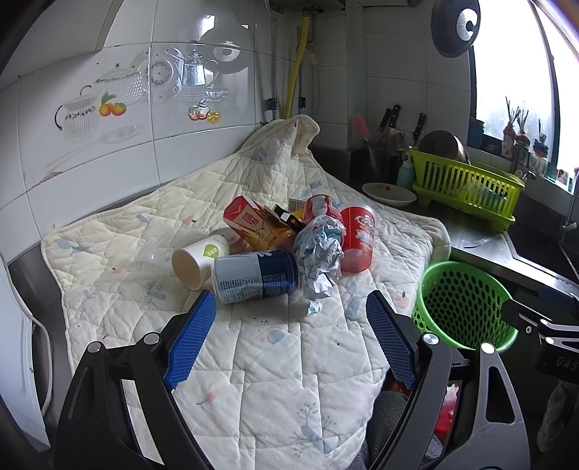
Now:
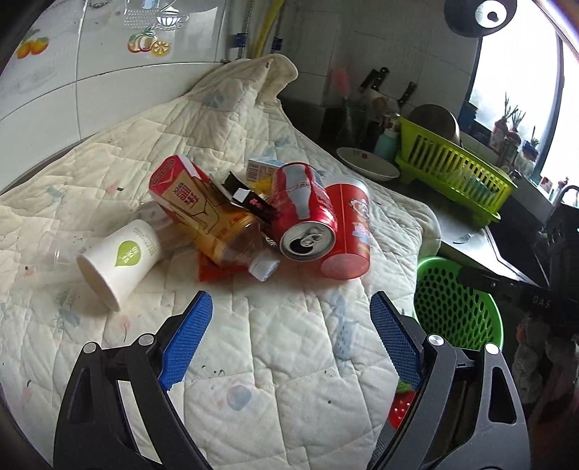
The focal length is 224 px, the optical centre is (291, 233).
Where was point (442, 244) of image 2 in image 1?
[452, 249]
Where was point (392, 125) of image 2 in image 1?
[408, 157]
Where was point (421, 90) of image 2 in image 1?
[430, 118]
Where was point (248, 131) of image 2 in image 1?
[288, 178]
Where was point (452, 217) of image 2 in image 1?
[469, 228]
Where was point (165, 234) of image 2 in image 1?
[232, 247]
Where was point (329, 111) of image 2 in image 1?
[354, 154]
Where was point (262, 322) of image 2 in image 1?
[296, 294]
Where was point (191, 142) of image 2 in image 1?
[246, 188]
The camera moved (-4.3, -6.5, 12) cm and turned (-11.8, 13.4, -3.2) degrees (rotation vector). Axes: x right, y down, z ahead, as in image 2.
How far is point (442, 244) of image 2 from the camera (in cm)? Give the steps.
In image 1: (452, 249)
Lens distortion: too large to triangulate
Estimated depth ≈ 40.1 cm
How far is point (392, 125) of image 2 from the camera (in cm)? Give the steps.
In image 1: (408, 157)
Lens distortion: too large to triangulate
Estimated depth ≈ 60.3 cm
